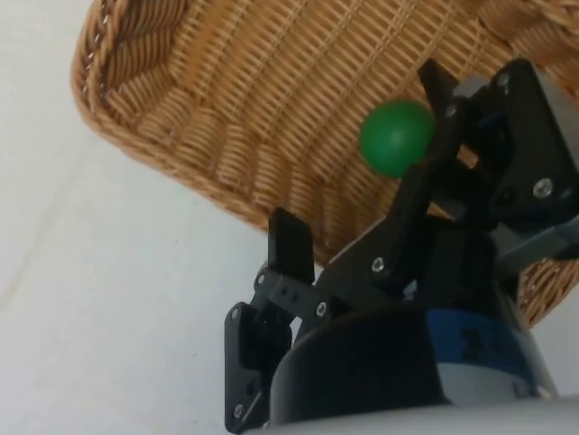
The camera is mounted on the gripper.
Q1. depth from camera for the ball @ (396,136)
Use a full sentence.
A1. In camera coordinates, the ball @ (396,136) has a depth of 309 mm.

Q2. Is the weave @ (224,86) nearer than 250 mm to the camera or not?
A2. No

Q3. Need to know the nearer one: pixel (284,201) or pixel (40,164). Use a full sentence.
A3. Measured from the camera, the closer of pixel (284,201) and pixel (40,164) is pixel (284,201).

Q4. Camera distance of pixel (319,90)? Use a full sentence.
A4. The distance between the lens and pixel (319,90) is 341 mm.

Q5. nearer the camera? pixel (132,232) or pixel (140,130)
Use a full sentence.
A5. Of the two, pixel (132,232) and pixel (140,130), the one nearest the camera is pixel (140,130).

